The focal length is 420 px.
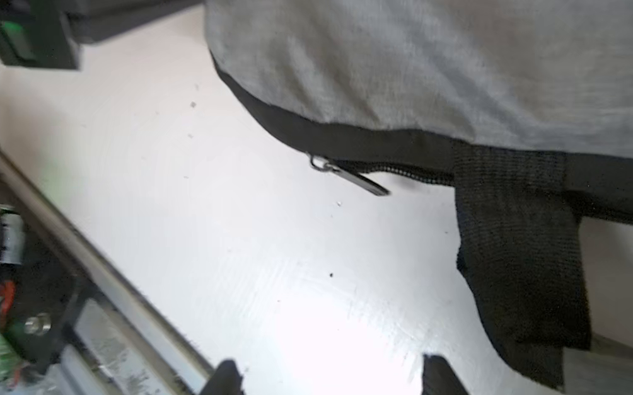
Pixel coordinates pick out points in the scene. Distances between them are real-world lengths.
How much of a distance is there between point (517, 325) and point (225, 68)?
143mm

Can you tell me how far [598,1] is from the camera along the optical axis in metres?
0.14

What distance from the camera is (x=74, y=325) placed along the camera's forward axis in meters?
0.29

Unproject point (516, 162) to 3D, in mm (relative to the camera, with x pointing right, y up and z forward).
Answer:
(68, 12, 145)

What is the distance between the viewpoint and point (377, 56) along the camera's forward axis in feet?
0.53

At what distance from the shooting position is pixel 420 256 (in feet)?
0.64

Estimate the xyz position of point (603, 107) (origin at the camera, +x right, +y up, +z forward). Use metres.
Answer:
(0.093, 0.028, 0.136)

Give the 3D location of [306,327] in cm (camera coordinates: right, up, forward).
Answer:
(-0.5, -5.8, 21.6)

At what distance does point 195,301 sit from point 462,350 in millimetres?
146

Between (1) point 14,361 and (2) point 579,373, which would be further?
(1) point 14,361

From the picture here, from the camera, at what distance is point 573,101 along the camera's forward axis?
5.51 inches

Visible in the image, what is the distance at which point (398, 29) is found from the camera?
0.518ft

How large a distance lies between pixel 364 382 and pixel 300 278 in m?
0.05

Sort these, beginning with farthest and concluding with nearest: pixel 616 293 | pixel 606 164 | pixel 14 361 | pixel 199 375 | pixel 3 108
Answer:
1. pixel 3 108
2. pixel 14 361
3. pixel 199 375
4. pixel 616 293
5. pixel 606 164

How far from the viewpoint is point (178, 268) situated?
261 millimetres

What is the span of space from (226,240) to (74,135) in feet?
0.59

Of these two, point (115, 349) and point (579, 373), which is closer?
point (579, 373)

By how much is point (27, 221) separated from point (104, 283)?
0.09 m

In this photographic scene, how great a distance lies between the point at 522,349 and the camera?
15.2 cm

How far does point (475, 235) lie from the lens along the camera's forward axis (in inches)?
6.03

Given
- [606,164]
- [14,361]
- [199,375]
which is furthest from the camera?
[14,361]

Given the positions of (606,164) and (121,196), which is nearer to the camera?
(606,164)

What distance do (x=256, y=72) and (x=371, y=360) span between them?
0.13 m
